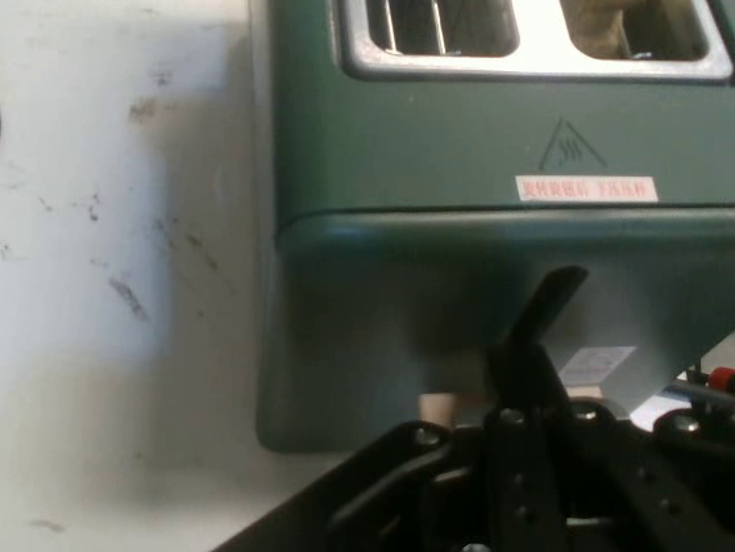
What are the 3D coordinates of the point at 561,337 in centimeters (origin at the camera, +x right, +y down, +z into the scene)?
(5.1, 1.6, 20.9)

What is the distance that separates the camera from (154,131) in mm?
348

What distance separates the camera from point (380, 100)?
0.17m

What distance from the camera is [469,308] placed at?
0.620ft

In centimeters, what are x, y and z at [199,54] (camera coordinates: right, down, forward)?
(-7.8, -10.3, 37.2)

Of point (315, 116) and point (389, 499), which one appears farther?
point (315, 116)

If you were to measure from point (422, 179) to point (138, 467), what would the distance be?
17.2 centimetres

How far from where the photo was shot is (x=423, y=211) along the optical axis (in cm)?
16.3

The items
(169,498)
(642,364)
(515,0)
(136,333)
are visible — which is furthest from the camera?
(136,333)

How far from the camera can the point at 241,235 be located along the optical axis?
330 millimetres

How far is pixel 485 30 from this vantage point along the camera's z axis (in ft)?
0.68

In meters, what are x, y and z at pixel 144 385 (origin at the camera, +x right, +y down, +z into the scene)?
(-0.082, 0.040, 0.295)

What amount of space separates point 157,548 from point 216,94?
0.20 m

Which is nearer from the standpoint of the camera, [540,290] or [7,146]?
[540,290]

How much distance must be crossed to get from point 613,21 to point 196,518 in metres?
0.20

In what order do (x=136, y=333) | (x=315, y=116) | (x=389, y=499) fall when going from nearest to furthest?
(x=389, y=499) < (x=315, y=116) < (x=136, y=333)

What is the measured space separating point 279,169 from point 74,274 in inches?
6.75

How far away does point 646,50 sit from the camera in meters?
0.22

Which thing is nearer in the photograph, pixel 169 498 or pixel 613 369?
pixel 613 369

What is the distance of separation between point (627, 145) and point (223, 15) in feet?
0.87

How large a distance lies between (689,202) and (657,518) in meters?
0.09

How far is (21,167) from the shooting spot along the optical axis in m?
0.33

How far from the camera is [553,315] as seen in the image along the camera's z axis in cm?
19.1
